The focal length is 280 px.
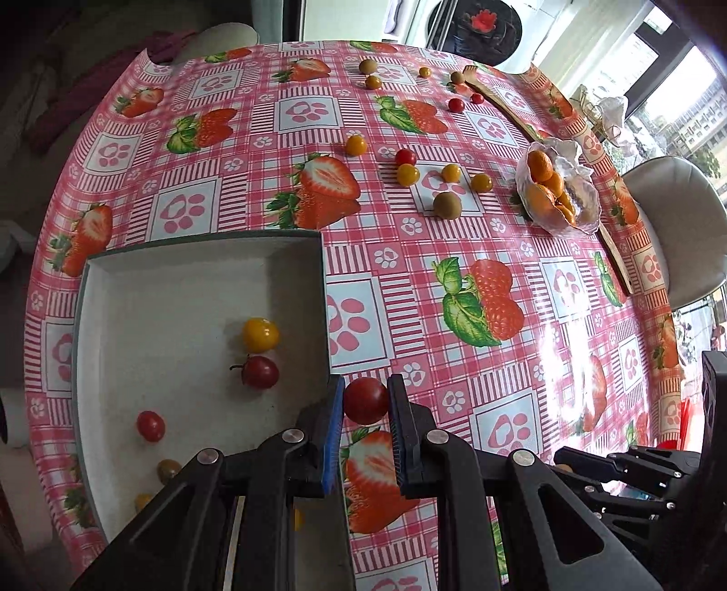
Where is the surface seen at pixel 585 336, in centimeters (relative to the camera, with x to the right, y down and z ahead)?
(24.9, 2.9, 24.7)

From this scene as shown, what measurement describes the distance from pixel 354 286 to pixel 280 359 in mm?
78

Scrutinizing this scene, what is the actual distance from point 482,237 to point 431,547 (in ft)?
0.944

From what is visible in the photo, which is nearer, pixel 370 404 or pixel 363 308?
pixel 370 404

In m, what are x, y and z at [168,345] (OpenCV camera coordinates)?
(-0.149, 0.026, 0.173)

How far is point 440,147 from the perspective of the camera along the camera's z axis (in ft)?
0.907

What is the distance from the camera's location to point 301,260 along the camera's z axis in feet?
0.675

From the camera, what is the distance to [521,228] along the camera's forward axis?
0.265m

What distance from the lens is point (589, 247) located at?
0.287m

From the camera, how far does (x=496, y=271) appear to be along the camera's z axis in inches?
9.58

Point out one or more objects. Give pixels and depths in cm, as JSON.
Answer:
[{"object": "small round red cherry tomato", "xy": [366, 401], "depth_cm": 11.2}, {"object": "shallow grey rectangular tray", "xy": [321, 291], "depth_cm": 18.6}]

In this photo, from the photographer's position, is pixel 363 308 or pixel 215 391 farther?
pixel 363 308

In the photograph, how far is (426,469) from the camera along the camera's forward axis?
0.067 m

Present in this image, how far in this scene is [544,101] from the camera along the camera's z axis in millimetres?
369

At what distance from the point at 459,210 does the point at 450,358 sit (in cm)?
12.9

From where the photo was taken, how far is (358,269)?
0.720 ft

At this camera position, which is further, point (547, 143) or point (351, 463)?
point (547, 143)

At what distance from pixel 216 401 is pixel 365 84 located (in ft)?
1.295
